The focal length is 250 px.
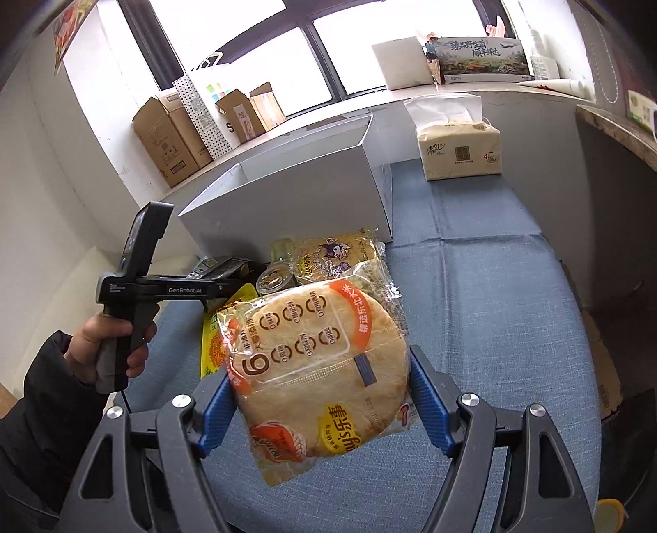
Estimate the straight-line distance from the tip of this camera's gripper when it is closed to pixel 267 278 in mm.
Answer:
166

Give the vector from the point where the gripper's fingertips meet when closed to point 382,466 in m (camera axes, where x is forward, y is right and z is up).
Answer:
(0.001, 0.037, -0.082)

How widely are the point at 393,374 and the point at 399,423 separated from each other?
0.025 m

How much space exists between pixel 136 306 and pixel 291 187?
205 mm

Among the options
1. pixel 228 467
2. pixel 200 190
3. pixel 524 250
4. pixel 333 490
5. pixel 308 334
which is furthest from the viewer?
pixel 200 190

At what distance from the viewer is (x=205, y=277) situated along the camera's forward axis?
0.990 feet

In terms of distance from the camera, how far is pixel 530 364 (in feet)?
0.428

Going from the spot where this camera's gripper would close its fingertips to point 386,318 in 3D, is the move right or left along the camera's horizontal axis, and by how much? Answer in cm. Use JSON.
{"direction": "right", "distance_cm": 2.5}

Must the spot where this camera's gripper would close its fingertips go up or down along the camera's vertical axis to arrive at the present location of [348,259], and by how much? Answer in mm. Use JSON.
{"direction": "up", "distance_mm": 60}

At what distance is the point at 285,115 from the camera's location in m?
0.946

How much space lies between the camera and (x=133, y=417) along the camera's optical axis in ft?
0.199

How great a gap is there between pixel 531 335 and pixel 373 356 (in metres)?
0.149

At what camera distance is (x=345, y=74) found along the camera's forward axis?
753mm

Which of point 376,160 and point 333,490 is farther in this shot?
point 376,160

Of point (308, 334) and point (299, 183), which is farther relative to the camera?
point (299, 183)

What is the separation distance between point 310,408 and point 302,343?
0.083 feet

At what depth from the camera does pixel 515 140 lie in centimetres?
33.4

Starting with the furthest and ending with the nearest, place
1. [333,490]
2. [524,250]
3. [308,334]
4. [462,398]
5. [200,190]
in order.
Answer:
[200,190], [524,250], [333,490], [308,334], [462,398]

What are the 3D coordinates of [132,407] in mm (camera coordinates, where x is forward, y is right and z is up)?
(247, -268, -173)

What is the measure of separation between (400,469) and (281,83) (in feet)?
4.062

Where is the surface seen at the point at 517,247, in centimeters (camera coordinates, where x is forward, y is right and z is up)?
(20.3, 20.0, 3.8)

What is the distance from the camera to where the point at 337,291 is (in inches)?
4.12

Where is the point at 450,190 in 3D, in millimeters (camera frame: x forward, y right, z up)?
(317, 184, 136)

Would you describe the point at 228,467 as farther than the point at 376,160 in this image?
No

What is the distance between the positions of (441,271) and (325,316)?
170 mm

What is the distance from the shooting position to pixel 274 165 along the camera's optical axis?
44.6cm

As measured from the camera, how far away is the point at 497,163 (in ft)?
0.950
